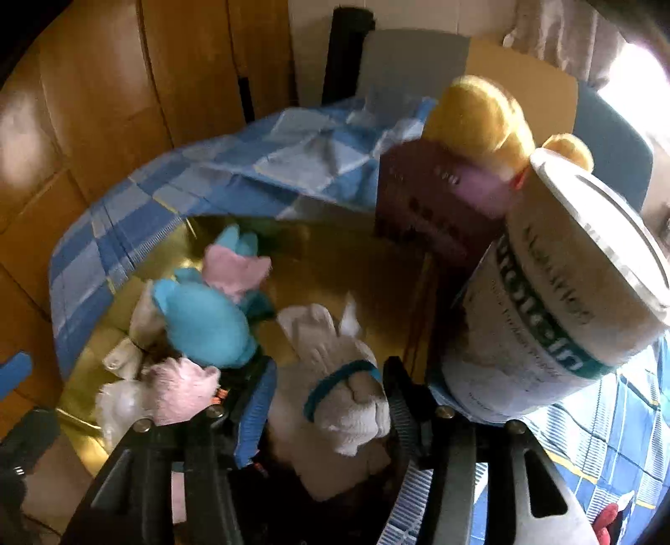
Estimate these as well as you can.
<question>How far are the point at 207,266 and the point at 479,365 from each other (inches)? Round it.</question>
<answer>9 in</answer>
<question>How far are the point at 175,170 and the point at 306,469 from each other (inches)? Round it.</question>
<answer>25 in</answer>
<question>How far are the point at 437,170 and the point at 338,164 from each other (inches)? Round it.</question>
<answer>11 in</answer>
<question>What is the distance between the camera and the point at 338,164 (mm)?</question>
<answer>394 mm</answer>
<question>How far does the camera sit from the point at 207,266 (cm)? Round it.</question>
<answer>21 cm</answer>
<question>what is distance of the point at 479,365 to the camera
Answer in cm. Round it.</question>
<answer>14 cm</answer>
